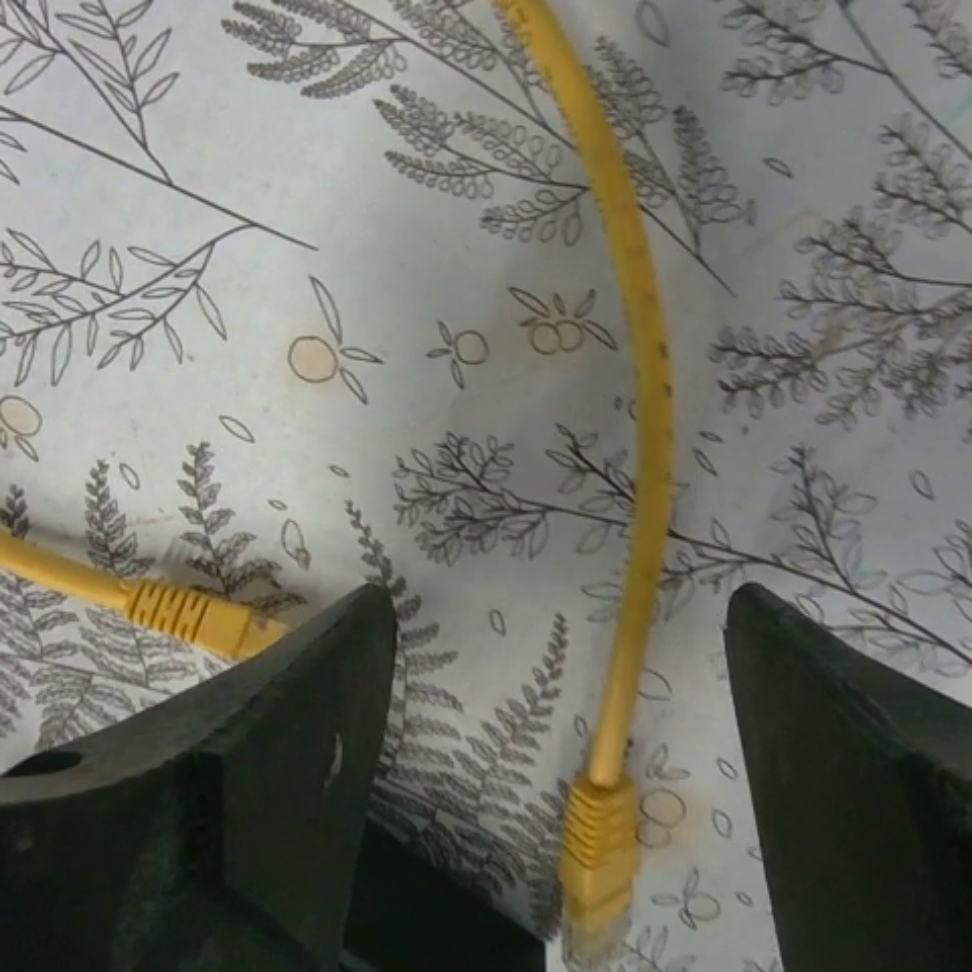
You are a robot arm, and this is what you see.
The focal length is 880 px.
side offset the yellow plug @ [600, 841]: right by 8mm
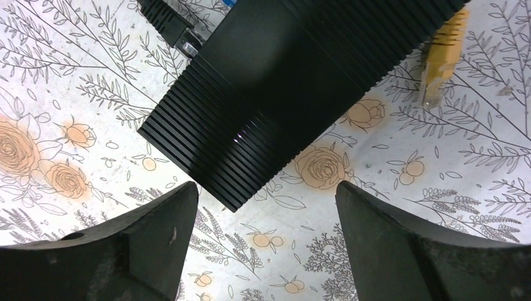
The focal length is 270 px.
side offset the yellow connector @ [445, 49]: right by 80mm
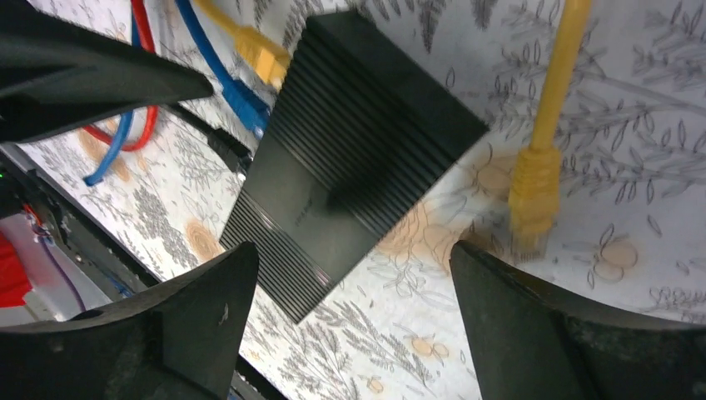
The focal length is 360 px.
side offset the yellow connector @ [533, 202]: right by 57mm
